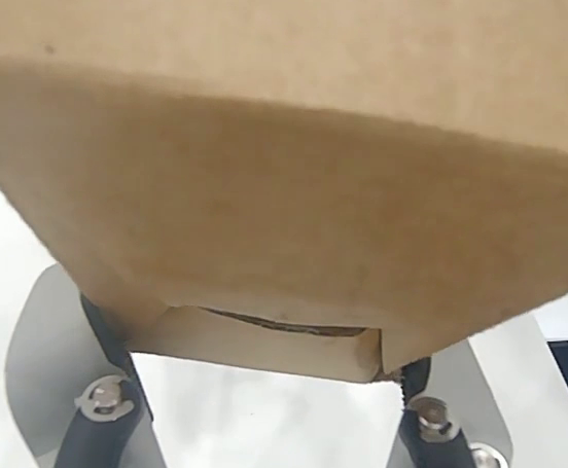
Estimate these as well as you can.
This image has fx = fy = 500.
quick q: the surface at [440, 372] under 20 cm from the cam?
Yes
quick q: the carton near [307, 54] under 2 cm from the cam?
No
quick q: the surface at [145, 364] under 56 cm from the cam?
Yes
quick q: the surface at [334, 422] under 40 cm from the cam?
Yes
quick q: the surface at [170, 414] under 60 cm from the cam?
Yes
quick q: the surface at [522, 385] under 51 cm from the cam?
Yes
